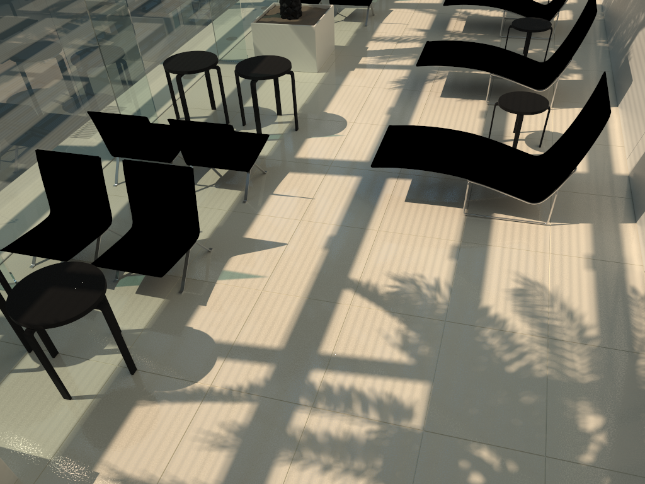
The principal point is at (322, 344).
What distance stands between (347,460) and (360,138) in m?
4.60

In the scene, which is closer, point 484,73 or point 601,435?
point 601,435

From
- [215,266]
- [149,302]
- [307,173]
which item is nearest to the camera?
[149,302]

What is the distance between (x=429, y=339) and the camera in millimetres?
4474

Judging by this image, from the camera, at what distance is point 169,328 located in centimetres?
469

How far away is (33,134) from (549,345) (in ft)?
17.4

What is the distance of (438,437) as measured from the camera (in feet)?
12.6

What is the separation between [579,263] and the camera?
198 inches

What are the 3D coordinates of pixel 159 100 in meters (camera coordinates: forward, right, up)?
(7.49, -2.22, 3.32)

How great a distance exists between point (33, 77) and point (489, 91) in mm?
5722

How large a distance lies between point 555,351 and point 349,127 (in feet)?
13.9

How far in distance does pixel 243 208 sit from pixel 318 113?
7.81 feet

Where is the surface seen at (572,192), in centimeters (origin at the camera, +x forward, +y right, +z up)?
(584, 266, 161)

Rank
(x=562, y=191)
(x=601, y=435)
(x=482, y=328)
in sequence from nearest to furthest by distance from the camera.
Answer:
1. (x=601, y=435)
2. (x=482, y=328)
3. (x=562, y=191)

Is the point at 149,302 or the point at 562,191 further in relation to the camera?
the point at 562,191

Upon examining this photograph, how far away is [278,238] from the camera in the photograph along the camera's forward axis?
5.51 metres

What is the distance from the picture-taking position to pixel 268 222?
5709 mm

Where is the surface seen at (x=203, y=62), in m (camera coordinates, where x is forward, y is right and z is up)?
(6.79, -1.48, 3.49)

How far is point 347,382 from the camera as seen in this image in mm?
4205

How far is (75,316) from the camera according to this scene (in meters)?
3.71

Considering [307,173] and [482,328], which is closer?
[482,328]

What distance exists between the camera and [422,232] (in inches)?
215

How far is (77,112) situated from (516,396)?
5443 mm
